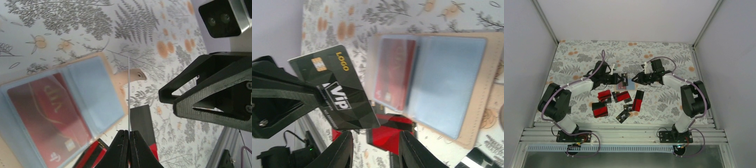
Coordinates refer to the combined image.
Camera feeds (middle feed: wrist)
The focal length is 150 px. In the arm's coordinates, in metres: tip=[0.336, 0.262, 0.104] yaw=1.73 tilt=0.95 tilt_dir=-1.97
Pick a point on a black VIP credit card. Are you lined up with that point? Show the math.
Black VIP credit card: at (334, 90)
Going straight down, the gripper lands at: (448, 117)
Offset right in the picture ≈ -0.051 m
Offset up in the picture ≈ 0.029 m
Picture right, in the arm's axes = (cos(yaw), sin(yaw)) = (cos(1.73), sin(1.73)) = (-0.159, 0.987)
Picture up, in the arm's axes = (-sin(yaw), cos(yaw)) = (-0.987, -0.159)
Move = offset right × picture right + offset up × picture up = -0.051 × (-0.159, 0.987) + 0.029 × (-0.987, -0.159) = (-0.021, -0.055) m
Goal = tip + move = (0.336, 0.262) + (-0.021, -0.055) = (0.315, 0.207) m
Distance to move = √((-0.021)² + (-0.055)²) = 0.059 m
Lined up (within 0.02 m)? 0.059 ≥ 0.02, so no
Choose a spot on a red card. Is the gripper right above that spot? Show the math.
Red card: at (394, 73)
Going straight down, the gripper lands at: (448, 117)
Offset right in the picture ≈ -0.064 m
Offset up in the picture ≈ 0.050 m
Picture right, in the arm's axes = (cos(yaw), sin(yaw)) = (cos(1.73), sin(1.73)) = (-0.159, 0.987)
Picture up, in the arm's axes = (-sin(yaw), cos(yaw)) = (-0.987, -0.159)
Move = offset right × picture right + offset up × picture up = -0.064 × (-0.159, 0.987) + 0.050 × (-0.987, -0.159) = (-0.039, -0.071) m
Goal = tip + move = (0.336, 0.262) + (-0.039, -0.071) = (0.297, 0.191) m
Distance to move = √((-0.039)² + (-0.071)²) = 0.081 m
Lined up (within 0.02 m)? 0.081 ≥ 0.02, so no
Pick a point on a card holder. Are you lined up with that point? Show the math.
Card holder: at (495, 45)
Going straight down, the gripper lands at: (448, 117)
Offset right in the picture ≈ 0.039 m
Offset up in the picture ≈ 0.066 m
Picture right, in the arm's axes = (cos(yaw), sin(yaw)) = (cos(1.73), sin(1.73)) = (-0.159, 0.987)
Picture up, in the arm's axes = (-sin(yaw), cos(yaw)) = (-0.987, -0.159)
Move = offset right × picture right + offset up × picture up = 0.039 × (-0.159, 0.987) + 0.066 × (-0.987, -0.159) = (-0.071, 0.028) m
Goal = tip + move = (0.336, 0.262) + (-0.071, 0.028) = (0.265, 0.290) m
Distance to move = √((-0.071)² + 0.028²) = 0.076 m
Lined up (within 0.02 m)? 0.076 ≥ 0.02, so no
